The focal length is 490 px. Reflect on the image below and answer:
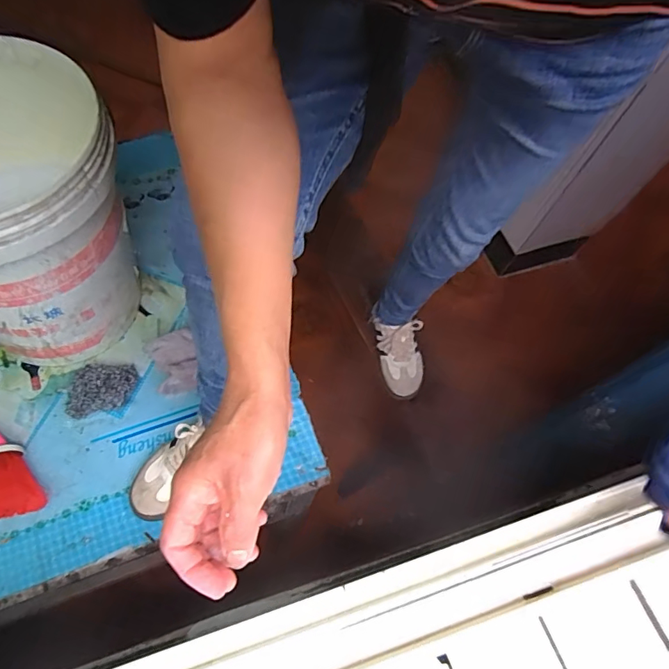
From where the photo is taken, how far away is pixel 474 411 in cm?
159.7

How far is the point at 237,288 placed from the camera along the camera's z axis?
29.1 cm

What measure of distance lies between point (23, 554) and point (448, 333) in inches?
56.96

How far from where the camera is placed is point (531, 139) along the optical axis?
0.56 m

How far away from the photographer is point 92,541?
1.936ft

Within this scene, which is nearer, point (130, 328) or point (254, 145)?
point (254, 145)

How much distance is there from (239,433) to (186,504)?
2.03 inches

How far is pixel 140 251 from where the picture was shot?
847mm

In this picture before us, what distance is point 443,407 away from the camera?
1.62 metres

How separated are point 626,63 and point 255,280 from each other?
1.335 ft

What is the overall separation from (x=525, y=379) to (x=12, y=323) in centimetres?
144.8

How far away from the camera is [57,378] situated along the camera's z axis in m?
0.70

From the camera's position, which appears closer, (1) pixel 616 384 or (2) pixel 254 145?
(2) pixel 254 145

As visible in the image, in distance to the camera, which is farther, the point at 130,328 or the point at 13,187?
the point at 130,328

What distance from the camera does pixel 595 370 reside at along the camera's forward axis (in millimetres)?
1550

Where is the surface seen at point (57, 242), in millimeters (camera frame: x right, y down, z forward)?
(-309, -102, 516)

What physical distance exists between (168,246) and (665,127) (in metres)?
1.44

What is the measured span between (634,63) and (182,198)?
0.68 m

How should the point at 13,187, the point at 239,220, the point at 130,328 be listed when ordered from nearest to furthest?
the point at 239,220
the point at 13,187
the point at 130,328

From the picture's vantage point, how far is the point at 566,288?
172.6 centimetres

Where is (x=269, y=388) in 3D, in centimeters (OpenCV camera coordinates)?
(-3.9, 3.2, 27.8)

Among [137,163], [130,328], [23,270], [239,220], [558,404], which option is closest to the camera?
[239,220]

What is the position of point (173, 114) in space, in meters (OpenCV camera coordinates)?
(-0.104, -0.137, 0.316)
